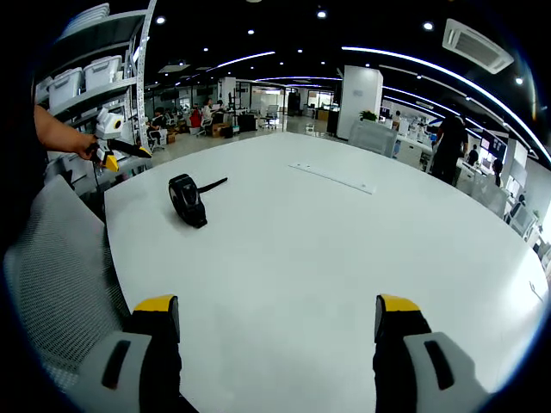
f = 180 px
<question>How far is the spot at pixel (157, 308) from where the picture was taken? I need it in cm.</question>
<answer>8.0 cm</answer>
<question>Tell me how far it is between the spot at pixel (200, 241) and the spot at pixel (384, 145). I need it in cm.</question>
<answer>165.2 cm</answer>
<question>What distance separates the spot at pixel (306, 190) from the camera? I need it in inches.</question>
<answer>18.3 in</answer>
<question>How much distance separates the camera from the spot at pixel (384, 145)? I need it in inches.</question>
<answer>53.2 in</answer>
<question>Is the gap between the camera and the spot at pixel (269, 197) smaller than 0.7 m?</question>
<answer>yes</answer>
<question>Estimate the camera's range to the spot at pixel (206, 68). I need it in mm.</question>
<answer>4171 mm</answer>
